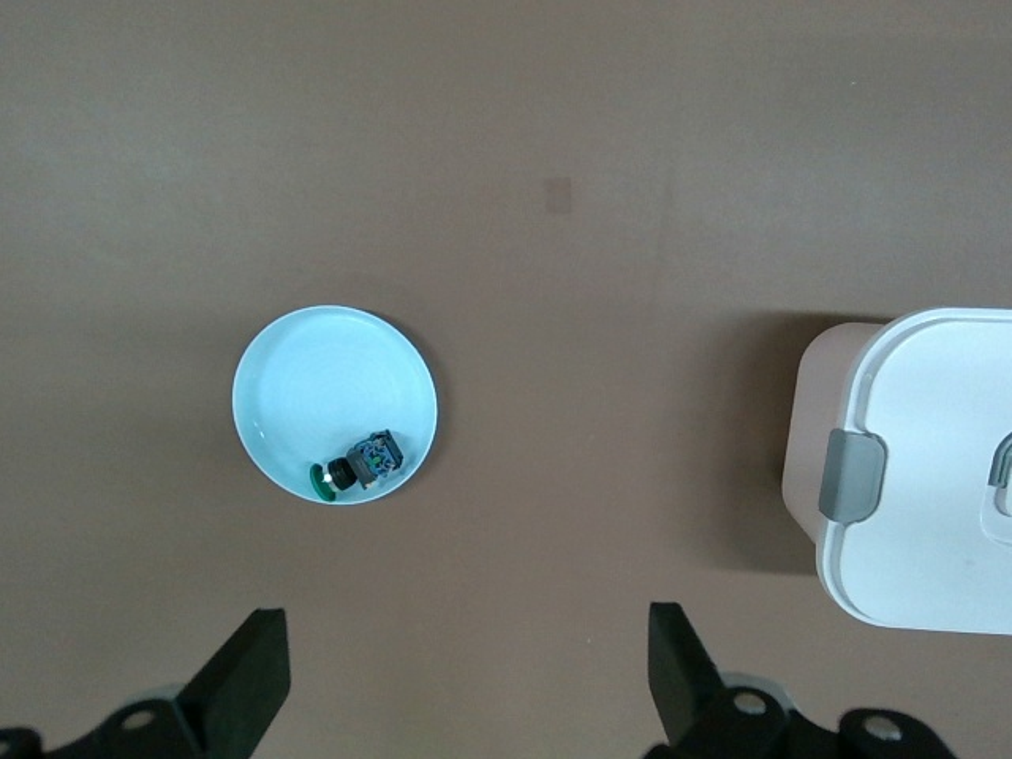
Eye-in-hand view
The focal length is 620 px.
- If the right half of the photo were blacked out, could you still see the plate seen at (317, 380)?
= yes
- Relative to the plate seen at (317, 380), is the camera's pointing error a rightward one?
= yes
